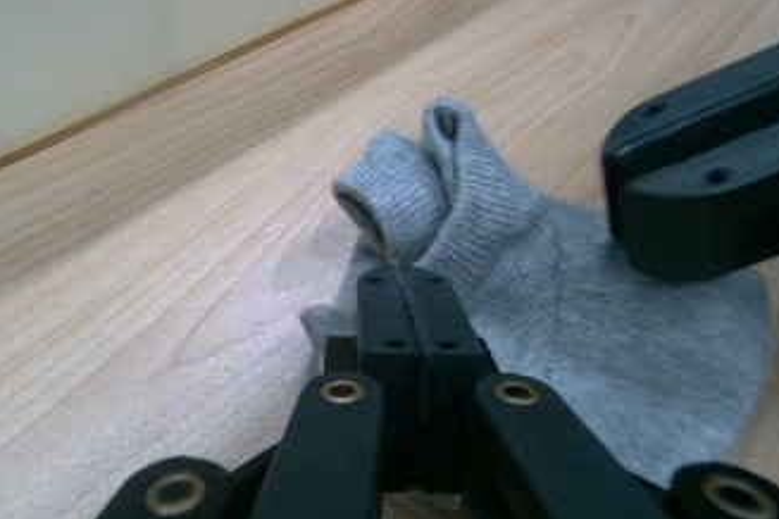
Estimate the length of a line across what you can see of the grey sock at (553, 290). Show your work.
Actual size ≈ 8.6 cm
Opposite edges: (349, 218), (765, 365)
Size in the image = √((765 - 349)² + (365 - 218)²) = 441 px
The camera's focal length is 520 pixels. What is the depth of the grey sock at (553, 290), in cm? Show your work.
Distance from the camera = focal length · actual size / size in the image = 520 · 8.6 / 441 = 10.1 cm
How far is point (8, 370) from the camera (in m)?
0.11
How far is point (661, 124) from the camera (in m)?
0.08
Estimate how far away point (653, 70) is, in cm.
21.2
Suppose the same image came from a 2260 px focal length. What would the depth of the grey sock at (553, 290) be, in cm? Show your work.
Distance from the camera = focal length · actual size / size in the image = 2260 · 8.6 / 441 = 44.1 cm
